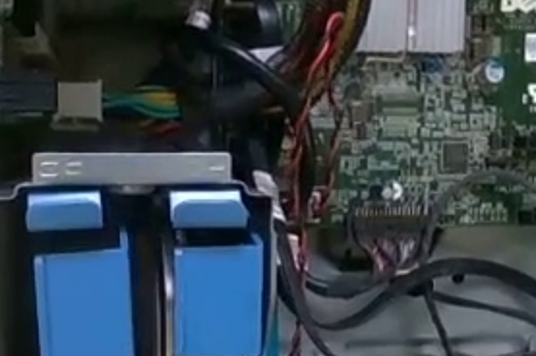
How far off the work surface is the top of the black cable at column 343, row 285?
About 1.8 cm

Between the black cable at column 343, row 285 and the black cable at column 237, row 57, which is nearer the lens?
The black cable at column 237, row 57

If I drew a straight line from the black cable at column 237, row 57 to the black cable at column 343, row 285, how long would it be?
About 12.3 cm

